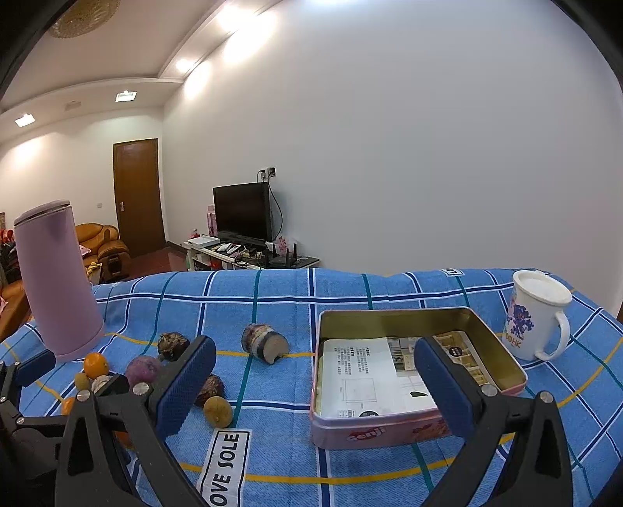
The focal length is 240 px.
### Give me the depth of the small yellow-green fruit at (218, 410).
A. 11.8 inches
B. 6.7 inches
B. 6.7 inches

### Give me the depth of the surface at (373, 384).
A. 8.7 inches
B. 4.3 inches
A. 8.7 inches

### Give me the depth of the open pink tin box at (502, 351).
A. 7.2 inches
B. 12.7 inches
A. 7.2 inches

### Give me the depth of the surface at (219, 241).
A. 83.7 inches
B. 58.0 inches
A. 83.7 inches

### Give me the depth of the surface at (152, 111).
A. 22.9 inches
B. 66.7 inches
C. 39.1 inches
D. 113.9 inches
D. 113.9 inches

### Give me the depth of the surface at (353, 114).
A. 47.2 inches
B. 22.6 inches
A. 47.2 inches

